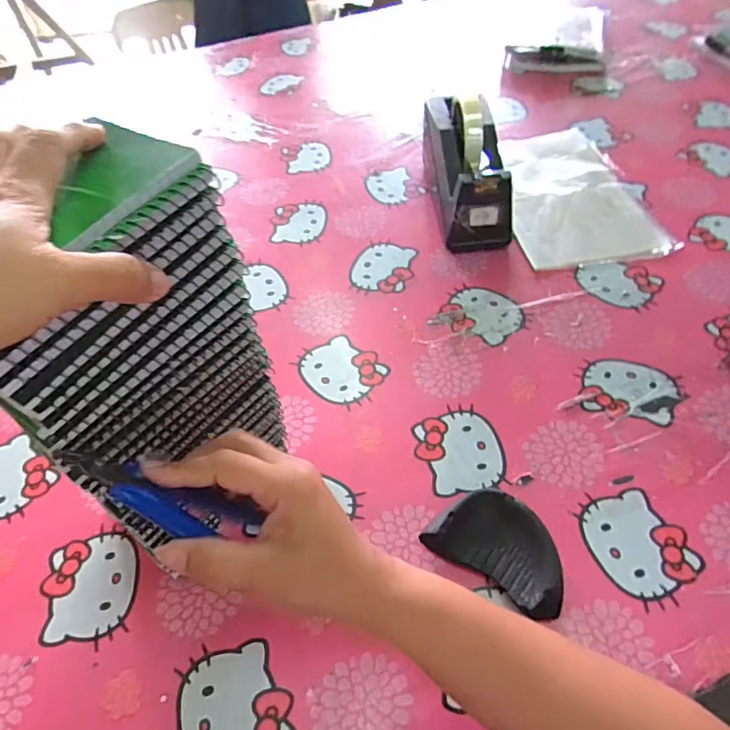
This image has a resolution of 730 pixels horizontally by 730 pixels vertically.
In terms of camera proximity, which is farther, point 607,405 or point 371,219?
point 371,219

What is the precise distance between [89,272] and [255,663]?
30.2 cm

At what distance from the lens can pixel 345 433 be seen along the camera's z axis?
0.472 metres

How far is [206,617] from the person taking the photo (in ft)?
1.269

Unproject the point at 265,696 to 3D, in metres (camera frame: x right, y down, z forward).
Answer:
(-0.069, 0.228, 0.354)

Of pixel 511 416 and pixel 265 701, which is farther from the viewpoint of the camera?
pixel 511 416

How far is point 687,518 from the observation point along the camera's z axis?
0.409 m

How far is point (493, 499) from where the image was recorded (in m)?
0.410

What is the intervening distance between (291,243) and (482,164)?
24.3 cm

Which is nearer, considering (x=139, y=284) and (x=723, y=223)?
(x=139, y=284)

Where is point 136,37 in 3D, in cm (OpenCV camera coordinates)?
(-93.3, -133.4, 209.4)

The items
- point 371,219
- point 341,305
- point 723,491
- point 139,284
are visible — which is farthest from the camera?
point 371,219

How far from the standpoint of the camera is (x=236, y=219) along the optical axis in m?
0.670

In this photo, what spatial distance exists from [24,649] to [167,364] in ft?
0.896

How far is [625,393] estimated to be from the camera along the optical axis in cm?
48.0

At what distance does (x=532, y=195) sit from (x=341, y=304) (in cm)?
29.7

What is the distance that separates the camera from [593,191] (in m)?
0.660

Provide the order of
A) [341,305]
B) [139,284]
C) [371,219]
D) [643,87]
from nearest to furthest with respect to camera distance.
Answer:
[139,284] < [341,305] < [371,219] < [643,87]

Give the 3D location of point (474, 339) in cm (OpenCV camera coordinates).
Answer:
(11.2, -2.6, 52.8)

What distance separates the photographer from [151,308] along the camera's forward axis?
253mm

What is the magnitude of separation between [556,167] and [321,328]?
0.424 metres

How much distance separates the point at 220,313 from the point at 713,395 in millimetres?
443

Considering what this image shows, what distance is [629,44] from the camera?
944 mm
